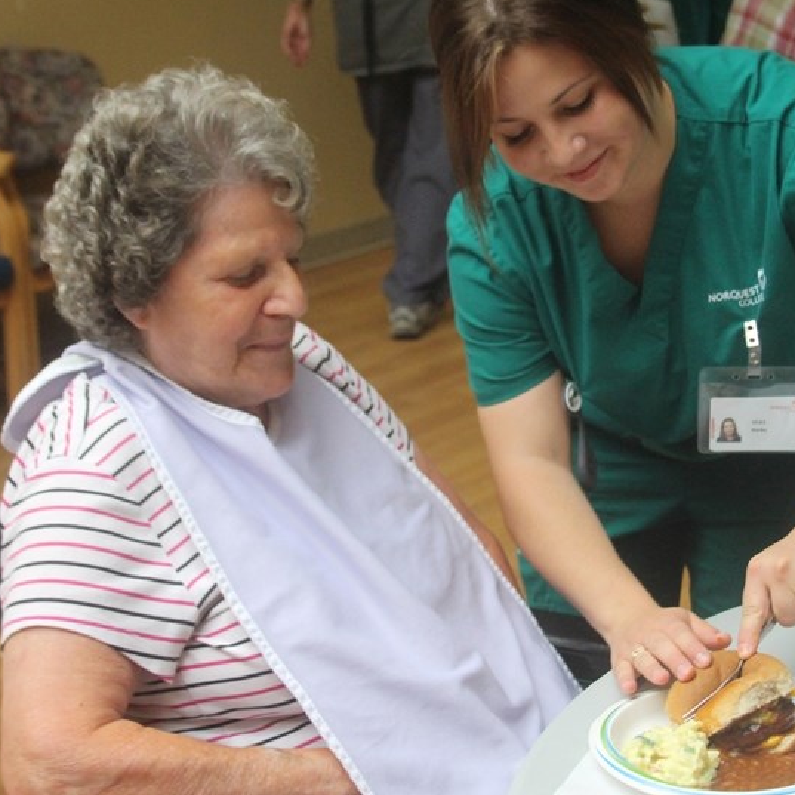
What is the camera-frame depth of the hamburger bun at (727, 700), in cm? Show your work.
Edges: (668, 718), (779, 659)
Actual span parallel to the image plane ~ 11.0 cm
Span in the image = sqrt((779 - 668)**2 + (718 - 659)**2) = 126 px
Focal length ~ 1590 px
Distance = focal length * actual span / span in the image = 1590 * 11.0 / 126 = 138.8 cm
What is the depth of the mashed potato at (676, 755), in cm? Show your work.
Edges: (622, 755), (720, 755)
Actual span parallel to the image plane ~ 8.0 cm
Span in the image = 720 - 622 = 98 px
Distance = focal length * actual span / span in the image = 1590 * 8.0 / 98 = 129.8 cm
